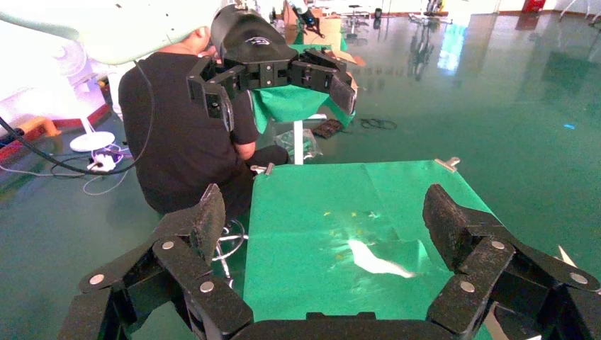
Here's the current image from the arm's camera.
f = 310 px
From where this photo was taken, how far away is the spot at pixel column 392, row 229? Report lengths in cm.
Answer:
72.5 cm from the camera.
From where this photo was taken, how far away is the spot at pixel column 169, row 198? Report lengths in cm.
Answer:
108.5 cm from the camera.
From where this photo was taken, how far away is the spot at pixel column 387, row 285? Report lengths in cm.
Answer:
60.0 cm from the camera.
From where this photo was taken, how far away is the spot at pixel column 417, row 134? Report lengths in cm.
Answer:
260.1 cm from the camera.
